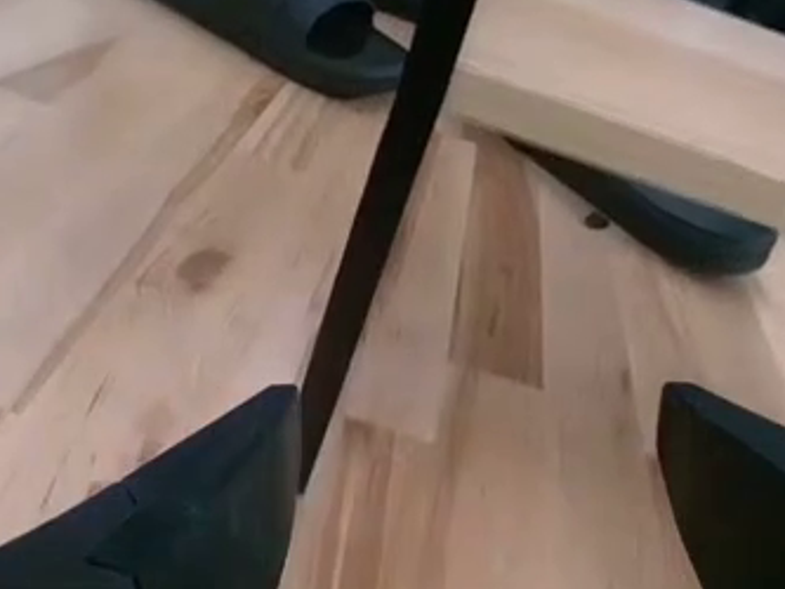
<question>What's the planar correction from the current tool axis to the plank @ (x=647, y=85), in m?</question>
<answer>0.049 m right, 0.034 m up</answer>
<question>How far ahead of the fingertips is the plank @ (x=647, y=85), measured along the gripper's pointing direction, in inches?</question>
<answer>about 4.3 in</answer>
